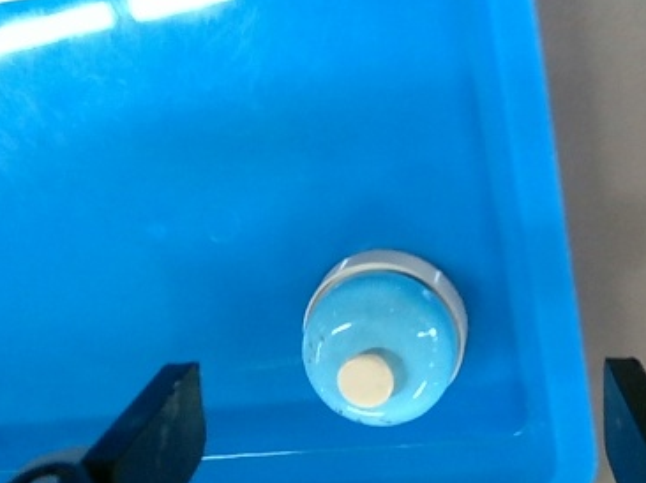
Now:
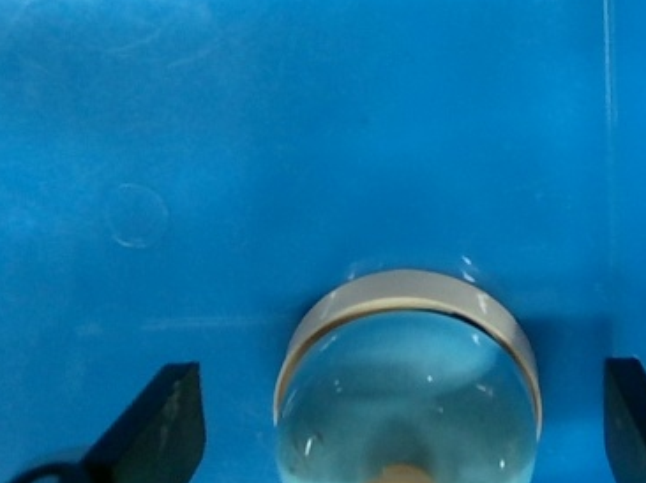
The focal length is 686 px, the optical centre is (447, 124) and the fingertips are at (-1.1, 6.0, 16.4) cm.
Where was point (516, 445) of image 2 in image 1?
[439, 350]
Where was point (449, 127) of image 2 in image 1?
[396, 160]
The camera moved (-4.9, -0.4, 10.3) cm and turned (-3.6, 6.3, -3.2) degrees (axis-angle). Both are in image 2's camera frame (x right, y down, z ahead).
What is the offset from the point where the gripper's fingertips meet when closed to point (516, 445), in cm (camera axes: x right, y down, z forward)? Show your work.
In image 1: (439, 350)
Lens distortion: small
Without the rotation = (439, 350) rotated by (3.6, -6.3, 3.2) degrees = (353, 302)
Disparity in x = 353 - 516 = -163 px
Pixels from centre = 353 - 447 = -94 px
Depth = (focal length * move right - pixels from centre * move ahead) / disparity = (686 * (-4.9) - (-94) * 10.3) / (-163) = (-3361.4 - (-968.2)) / (-163) = -2393.2 / (-163) = 14.7 cm
Right of the camera = (x - centre x) * depth / focal length = (516 - 447) * 14.7 / 686 = 1.5 cm
Down from the camera = (y - centre y) * depth / focal length = (445 - 124) * 14.7 / 686 = 6.9 cm
Offset = (right, down, depth) - fingertips = (1.5, 6.9, 14.7) - (-1.1, 6.0, 16.4) = (2.6, 0.9, -1.7) cm
If I closed now, would that point be between the fingertips? maybe
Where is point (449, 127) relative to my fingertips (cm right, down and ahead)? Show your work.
In image 1: (396, 160)
Lens distortion: small
Without the rotation = (396, 160) rotated by (3.6, -6.3, 3.2) degrees = (319, 112)
Disparity in x = 319 - 449 = -130 px
Pixels from centre = 319 - 447 = -128 px
Depth = (focal length * move right - pixels from centre * move ahead) / disparity = (686 * (-4.9) - (-128) * 10.3) / (-130) = (-3361.4 - (-1318.4)) / (-130) = -2043 / (-130) = 15.7 cm
Right of the camera = (x - centre x) * depth / focal length = (449 - 447) * 15.7 / 686 = 0.0 cm
Down from the camera = (y - centre y) * depth / focal length = (127 - 124) * 15.7 / 686 = 0.1 cm
Offset = (right, down, depth) - fingertips = (0.0, 0.1, 15.7) - (-1.1, 6.0, 16.4) = (1.1, -5.9, -0.7) cm
If I closed now, would that point be between the fingertips? no
